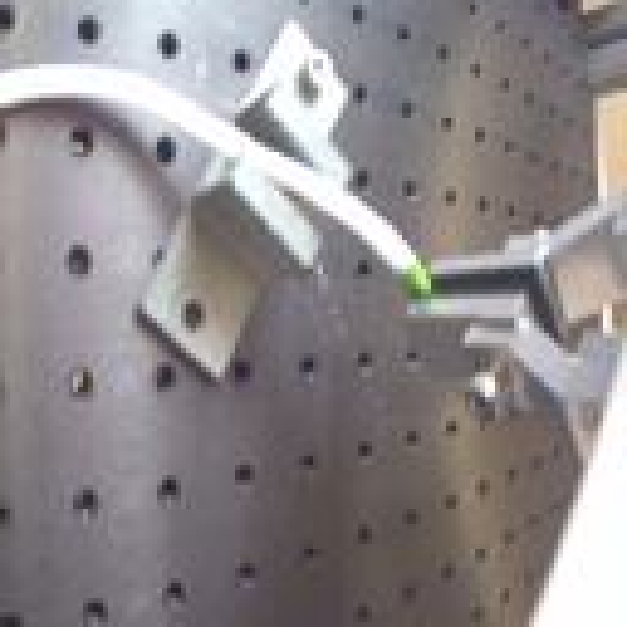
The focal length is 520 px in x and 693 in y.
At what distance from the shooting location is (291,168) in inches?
5.14

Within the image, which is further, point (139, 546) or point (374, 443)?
point (374, 443)

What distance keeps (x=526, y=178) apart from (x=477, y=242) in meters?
0.05

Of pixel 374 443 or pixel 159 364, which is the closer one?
pixel 159 364

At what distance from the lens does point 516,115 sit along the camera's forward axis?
24.6 centimetres

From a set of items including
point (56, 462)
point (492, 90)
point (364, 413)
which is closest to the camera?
point (56, 462)

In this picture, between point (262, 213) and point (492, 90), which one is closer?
point (262, 213)

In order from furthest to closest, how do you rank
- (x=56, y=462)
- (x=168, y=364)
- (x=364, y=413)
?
(x=364, y=413) → (x=168, y=364) → (x=56, y=462)

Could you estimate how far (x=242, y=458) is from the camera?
6.14 inches

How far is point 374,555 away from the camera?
0.621ft

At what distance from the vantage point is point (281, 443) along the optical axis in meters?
0.16

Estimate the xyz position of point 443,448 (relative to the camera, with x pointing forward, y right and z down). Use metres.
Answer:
(0.211, 0.053, 0.042)

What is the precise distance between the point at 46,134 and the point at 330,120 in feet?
0.30

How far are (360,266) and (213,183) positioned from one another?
0.07 m

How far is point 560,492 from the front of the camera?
0.28 m

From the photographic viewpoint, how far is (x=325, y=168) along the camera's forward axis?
0.460ft

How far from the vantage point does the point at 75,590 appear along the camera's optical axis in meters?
0.12

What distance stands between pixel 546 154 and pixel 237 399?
0.676 ft

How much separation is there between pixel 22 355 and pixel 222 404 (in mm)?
60

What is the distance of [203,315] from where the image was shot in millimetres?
147

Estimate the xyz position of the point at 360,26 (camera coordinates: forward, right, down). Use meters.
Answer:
(0.183, 0.016, -0.083)

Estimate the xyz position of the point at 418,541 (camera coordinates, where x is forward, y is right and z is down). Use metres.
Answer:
(0.204, 0.042, 0.070)

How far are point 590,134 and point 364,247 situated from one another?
21.5 cm
